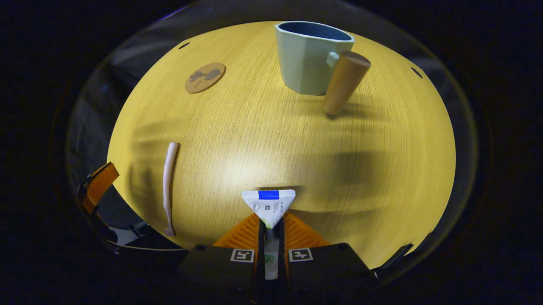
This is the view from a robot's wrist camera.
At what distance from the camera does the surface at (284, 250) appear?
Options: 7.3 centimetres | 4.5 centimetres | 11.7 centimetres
7.3 centimetres
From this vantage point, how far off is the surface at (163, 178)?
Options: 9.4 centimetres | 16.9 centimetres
16.9 centimetres
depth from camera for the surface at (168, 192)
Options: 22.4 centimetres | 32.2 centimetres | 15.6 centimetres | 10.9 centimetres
15.6 centimetres
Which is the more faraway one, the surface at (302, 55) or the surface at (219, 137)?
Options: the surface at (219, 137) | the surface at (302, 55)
the surface at (219, 137)
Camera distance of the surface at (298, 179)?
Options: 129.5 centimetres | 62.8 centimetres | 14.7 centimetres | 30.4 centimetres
14.7 centimetres
